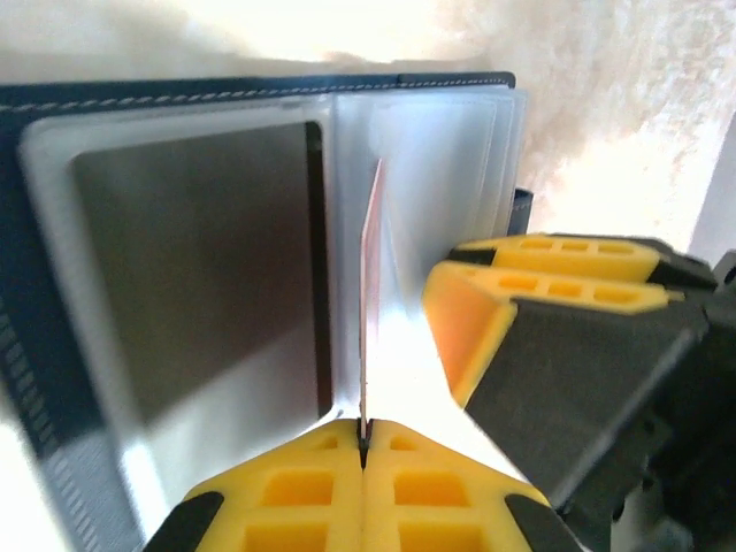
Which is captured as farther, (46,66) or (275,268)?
(275,268)

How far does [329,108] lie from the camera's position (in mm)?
106

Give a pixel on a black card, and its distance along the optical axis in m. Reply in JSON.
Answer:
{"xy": [196, 265], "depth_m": 0.092}

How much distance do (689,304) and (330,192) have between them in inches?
3.44

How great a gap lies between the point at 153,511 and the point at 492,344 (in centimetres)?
8.7

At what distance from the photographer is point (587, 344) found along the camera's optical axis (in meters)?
0.099

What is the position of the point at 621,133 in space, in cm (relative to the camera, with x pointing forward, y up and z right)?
(25.6, 8.3, 14.9)

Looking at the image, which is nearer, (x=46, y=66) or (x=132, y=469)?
(x=46, y=66)

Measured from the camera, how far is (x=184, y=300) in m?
0.092

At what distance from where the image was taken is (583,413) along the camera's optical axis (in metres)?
0.103

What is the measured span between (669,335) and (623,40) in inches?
7.64

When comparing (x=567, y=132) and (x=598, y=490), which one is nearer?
(x=598, y=490)

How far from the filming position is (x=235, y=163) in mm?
92

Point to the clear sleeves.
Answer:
(437, 173)

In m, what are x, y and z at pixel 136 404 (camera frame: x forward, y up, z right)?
(0.090, -0.025, -0.045)

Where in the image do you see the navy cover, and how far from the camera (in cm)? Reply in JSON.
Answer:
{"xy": [45, 112], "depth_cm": 7.1}

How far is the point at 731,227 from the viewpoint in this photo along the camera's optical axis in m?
0.520

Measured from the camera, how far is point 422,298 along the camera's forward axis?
0.460 ft

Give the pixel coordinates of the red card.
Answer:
(370, 299)

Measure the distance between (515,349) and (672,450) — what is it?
4.5cm

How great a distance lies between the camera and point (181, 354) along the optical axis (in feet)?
0.310
